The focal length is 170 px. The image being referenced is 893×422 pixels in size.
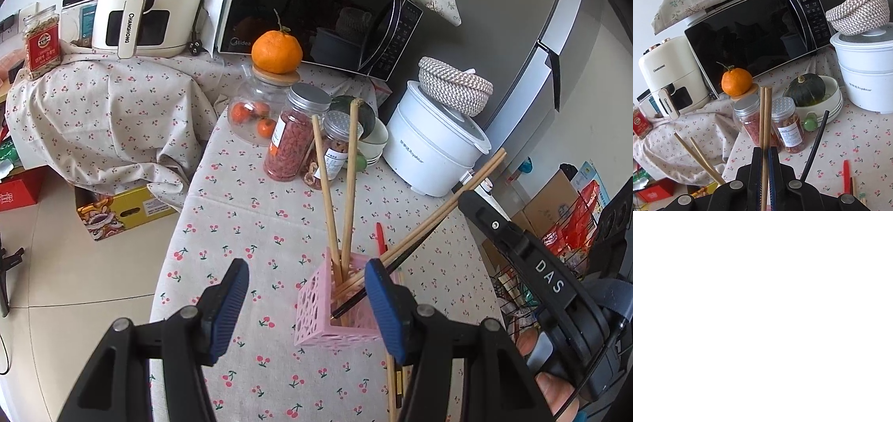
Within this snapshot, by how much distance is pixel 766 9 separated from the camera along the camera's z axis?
453mm

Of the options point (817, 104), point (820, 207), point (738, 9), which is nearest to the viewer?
point (820, 207)

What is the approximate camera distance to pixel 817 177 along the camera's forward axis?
0.291 meters

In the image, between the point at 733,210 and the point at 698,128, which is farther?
the point at 698,128

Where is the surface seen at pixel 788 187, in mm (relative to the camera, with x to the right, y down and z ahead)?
(13, 42, 78)

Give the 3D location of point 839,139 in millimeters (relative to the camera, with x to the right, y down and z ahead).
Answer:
(172, 75, 343)

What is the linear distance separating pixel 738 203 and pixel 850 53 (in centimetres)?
34.6

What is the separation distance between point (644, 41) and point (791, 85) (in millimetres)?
793

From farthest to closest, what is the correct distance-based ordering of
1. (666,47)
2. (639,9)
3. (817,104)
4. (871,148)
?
1. (639,9)
2. (666,47)
3. (817,104)
4. (871,148)

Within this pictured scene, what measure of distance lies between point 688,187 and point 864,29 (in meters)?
0.855

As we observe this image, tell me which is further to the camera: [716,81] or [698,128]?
[698,128]

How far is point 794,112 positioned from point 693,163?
0.490 metres

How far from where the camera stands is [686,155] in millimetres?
583

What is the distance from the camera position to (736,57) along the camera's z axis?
0.503 m

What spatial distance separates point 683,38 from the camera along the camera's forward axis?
549mm

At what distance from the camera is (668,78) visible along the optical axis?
527 millimetres

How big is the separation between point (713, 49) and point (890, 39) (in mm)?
472

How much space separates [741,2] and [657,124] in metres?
0.578

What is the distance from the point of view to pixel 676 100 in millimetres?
561

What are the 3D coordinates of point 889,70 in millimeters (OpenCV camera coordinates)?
(255, -72, 264)

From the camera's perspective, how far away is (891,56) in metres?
0.245

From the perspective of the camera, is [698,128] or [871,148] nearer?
[871,148]

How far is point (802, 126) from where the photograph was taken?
35.6cm
